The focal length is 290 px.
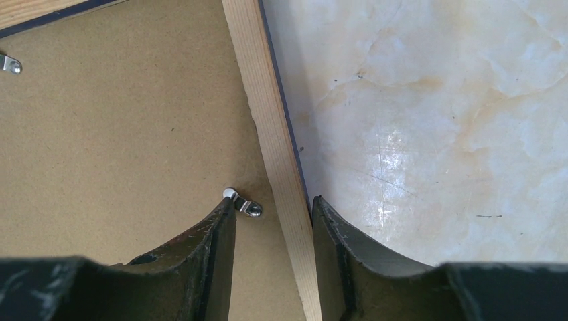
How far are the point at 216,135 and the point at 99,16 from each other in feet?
0.263

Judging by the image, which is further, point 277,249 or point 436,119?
point 277,249

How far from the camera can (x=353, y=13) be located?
0.134 meters

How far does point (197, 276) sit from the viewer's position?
67 mm

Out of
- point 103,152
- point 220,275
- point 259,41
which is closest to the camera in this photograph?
point 220,275

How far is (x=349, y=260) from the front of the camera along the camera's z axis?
0.073 meters

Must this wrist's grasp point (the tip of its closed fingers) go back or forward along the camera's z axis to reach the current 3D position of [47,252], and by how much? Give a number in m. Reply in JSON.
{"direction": "forward", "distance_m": 0.027}

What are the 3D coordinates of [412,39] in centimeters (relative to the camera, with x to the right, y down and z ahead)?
(6.0, -5.8, 13.4)

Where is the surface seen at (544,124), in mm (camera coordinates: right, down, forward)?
(125, -18, 137)

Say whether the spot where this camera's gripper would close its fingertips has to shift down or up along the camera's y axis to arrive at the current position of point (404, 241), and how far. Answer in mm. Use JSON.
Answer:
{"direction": "down", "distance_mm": 23}

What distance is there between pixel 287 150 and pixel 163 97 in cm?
6.9

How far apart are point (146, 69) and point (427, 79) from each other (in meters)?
0.138

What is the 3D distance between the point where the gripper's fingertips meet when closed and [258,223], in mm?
19

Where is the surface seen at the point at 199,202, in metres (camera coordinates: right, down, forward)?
(-0.046, 0.022, 0.158)

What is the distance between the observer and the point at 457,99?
13.8 cm

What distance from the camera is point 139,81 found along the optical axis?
0.480 feet

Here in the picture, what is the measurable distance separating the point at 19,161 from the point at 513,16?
0.868 ft

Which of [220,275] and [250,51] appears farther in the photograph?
[250,51]

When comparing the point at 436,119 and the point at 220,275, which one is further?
the point at 436,119

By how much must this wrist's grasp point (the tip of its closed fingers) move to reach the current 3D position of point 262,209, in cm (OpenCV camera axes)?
(-0.8, 0.5, 0.8)

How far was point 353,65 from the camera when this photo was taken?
13.9 cm

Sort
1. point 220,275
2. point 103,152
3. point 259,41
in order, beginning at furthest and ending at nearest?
point 103,152 > point 259,41 > point 220,275

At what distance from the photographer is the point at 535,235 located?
150mm

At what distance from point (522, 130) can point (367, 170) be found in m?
0.076

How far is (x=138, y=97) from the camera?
14.8 cm

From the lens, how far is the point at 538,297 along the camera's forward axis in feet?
0.102
